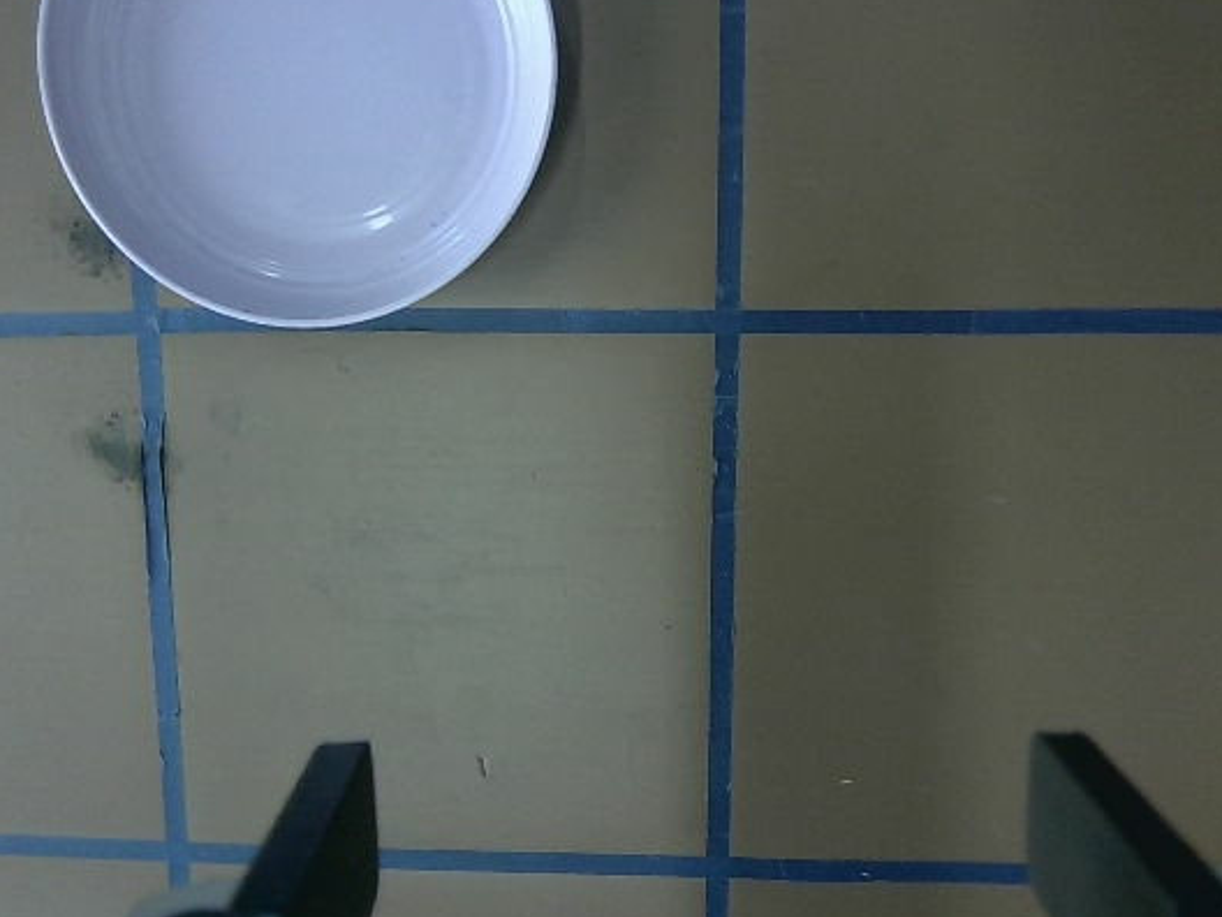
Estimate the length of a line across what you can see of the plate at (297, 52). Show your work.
Real size ~ 19.6 cm
Edges: (40, 72), (554, 72)
Size in the image = 554 - 40 = 514 px
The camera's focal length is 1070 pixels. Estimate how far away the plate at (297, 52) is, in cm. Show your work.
Distance = focal length * real size / size in the image = 1070 * 19.6 / 514 = 40.8 cm
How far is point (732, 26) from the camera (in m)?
0.416
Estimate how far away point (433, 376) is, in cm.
44.1
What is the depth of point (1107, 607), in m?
0.440
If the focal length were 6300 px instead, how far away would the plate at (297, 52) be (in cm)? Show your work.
Distance = focal length * real size / size in the image = 6300 * 19.6 / 514 = 240.2 cm
